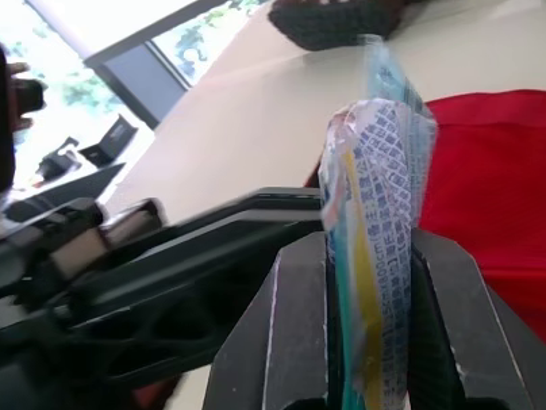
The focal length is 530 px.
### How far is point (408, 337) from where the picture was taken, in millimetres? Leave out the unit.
77

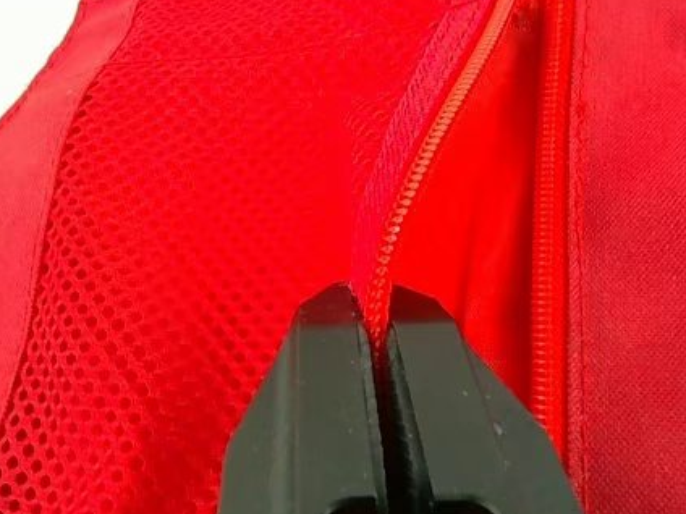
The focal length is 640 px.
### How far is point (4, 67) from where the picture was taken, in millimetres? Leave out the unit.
198

